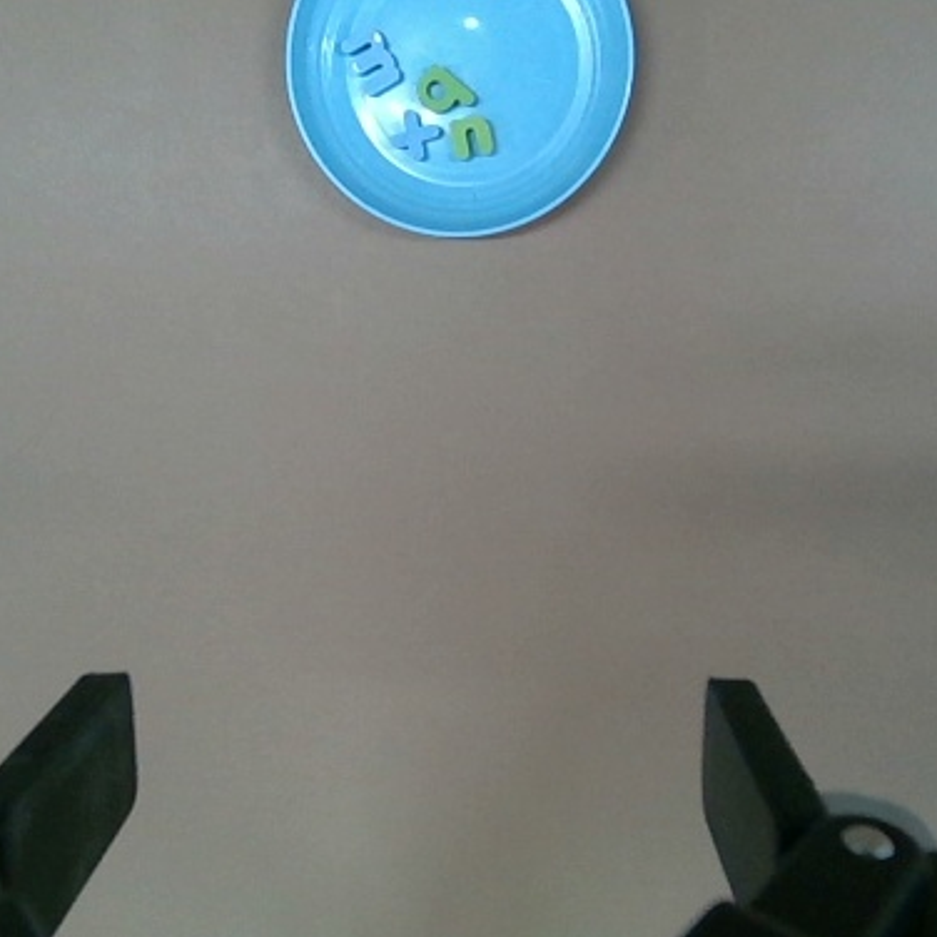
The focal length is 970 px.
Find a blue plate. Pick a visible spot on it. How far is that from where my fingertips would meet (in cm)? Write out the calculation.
Where the fingertips would meet: at (418, 732), depth ≈ 16.4 cm
Blue plate: at (462, 21), depth ≈ 56.6 cm
Ahead = object depth - fingertip depth = 56.6 - 16.4 = 40.2 cm
Right of the fingertips ≈ 0.1 cm
Down from the fingertips ≈ -26.5 cm
Straight-line distance = √(ahead² + right² + down²) = √(40.2² + 0.1² + (-26.5)²) = 48.1 cm
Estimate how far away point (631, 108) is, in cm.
57.2
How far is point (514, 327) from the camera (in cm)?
59.3
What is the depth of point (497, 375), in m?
0.597
